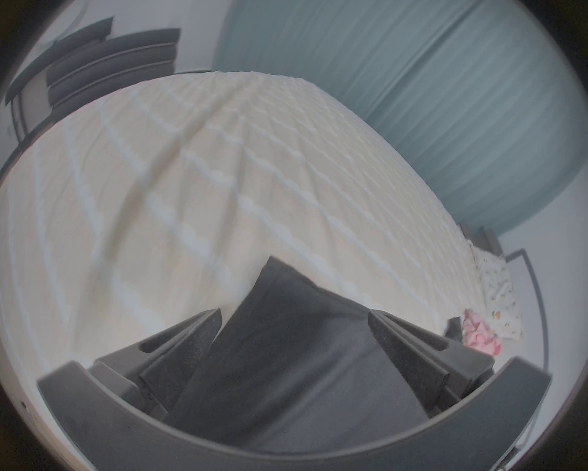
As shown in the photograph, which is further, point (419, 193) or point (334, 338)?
point (419, 193)

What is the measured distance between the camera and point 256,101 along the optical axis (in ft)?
1.05

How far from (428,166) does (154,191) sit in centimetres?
151.1

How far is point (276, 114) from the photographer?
323 millimetres

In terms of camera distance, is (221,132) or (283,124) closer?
(221,132)

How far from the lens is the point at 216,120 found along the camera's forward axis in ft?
0.74

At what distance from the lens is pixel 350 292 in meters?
0.18

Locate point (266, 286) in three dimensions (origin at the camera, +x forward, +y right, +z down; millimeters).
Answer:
(137, -25, 45)

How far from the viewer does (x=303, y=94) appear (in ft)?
1.70

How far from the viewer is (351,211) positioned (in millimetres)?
263

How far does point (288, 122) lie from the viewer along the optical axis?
0.32 m

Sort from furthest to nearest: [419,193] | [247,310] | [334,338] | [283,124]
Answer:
[419,193] → [283,124] → [334,338] → [247,310]

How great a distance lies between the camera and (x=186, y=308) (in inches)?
4.27

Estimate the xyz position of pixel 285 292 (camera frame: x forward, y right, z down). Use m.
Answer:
(0.142, -0.007, 0.052)

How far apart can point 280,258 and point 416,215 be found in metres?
0.48

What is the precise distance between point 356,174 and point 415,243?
0.22 metres

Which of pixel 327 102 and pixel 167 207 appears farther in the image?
pixel 327 102

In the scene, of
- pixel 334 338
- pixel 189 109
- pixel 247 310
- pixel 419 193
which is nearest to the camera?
pixel 247 310

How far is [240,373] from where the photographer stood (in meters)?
0.10

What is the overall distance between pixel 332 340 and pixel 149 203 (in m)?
0.23

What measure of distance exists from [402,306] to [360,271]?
10.6 centimetres

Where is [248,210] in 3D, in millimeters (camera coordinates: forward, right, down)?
(175, -51, -28)

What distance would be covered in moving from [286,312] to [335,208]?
173 mm
